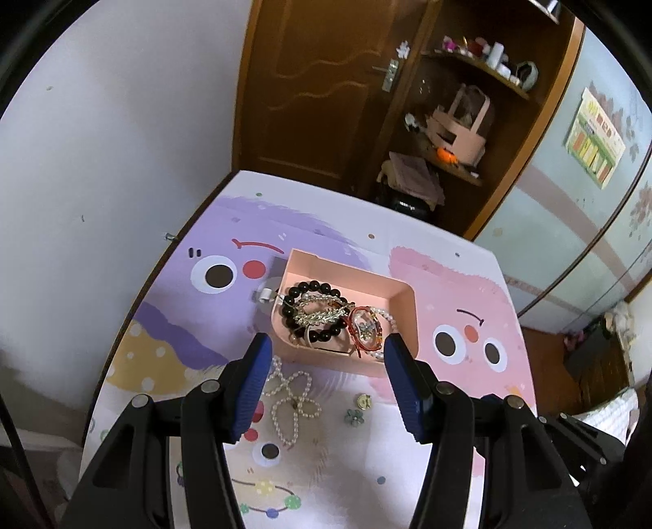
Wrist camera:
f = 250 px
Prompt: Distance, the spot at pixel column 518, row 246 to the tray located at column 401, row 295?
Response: Around 973 millimetres.

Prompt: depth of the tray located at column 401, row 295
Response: Roughly 351 millimetres.

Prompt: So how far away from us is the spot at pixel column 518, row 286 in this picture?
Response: Somewhere near 1089 millimetres.

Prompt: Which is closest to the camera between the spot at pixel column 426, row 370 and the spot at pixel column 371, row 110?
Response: Looks like the spot at pixel column 426, row 370.

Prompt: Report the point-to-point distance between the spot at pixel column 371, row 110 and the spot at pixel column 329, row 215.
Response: About 1060 millimetres.

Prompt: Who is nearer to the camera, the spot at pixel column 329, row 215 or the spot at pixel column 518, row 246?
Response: The spot at pixel column 329, row 215, I think.

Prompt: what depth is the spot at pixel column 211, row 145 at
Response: That's 1108 millimetres.

